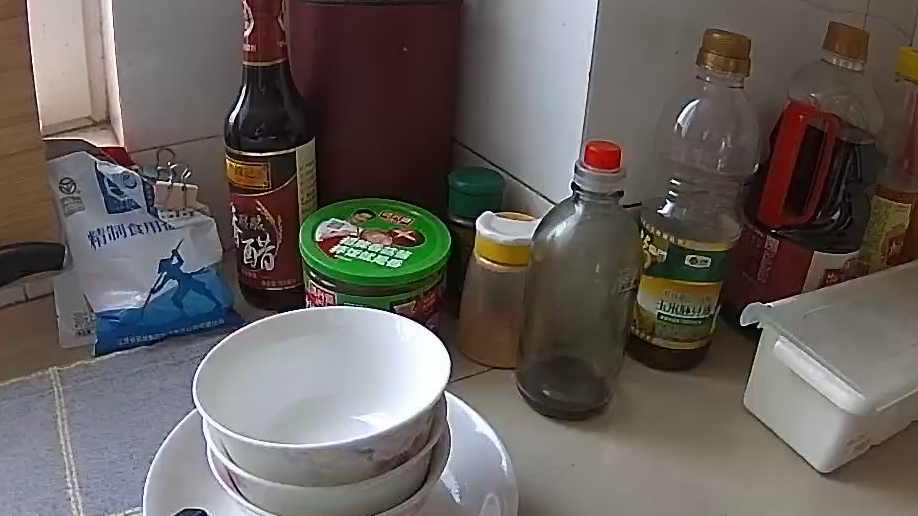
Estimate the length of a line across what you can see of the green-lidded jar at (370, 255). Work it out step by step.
True size ≈ 9.9 cm
Endpoints: (299, 243), (445, 268)
Size in the image = √((445 − 299)² + (268 − 243)²) = 148 px
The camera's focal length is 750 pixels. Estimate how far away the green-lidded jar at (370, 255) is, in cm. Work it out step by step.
Distance = focal length × true size ÷ size in the image = 750 × 9.9 ÷ 148 = 50.2 cm
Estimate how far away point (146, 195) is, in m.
0.517
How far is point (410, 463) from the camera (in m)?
0.302
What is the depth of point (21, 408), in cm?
44.5
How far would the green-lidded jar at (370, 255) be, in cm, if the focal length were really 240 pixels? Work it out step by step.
Distance = focal length × true size ÷ size in the image = 240 × 9.9 ÷ 148 = 16.1 cm
